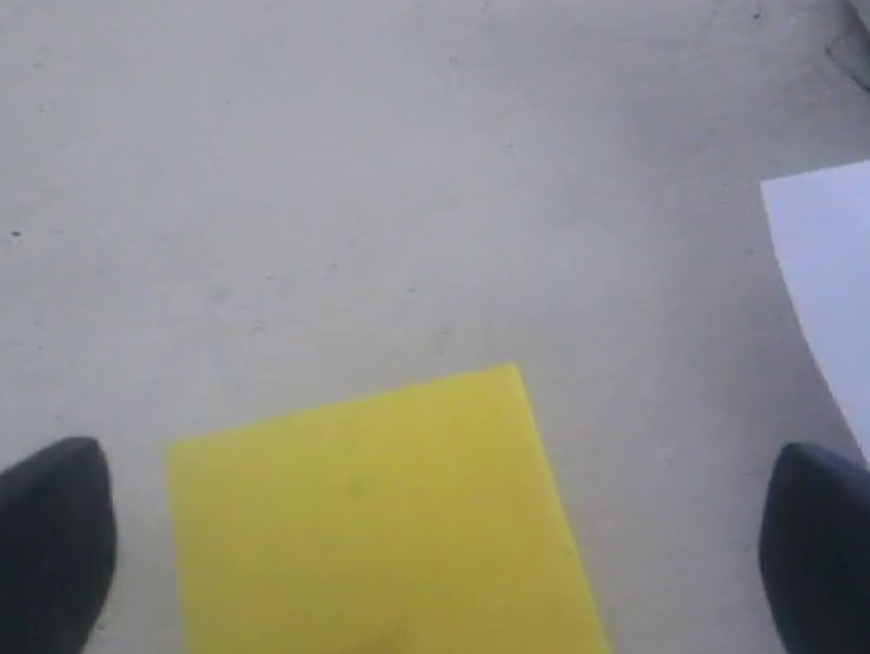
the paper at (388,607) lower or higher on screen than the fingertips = lower
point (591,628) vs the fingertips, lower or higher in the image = lower
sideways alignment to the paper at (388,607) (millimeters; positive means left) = 9
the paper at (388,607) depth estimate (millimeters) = 130
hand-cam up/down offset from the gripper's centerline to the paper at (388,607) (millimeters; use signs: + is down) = 19
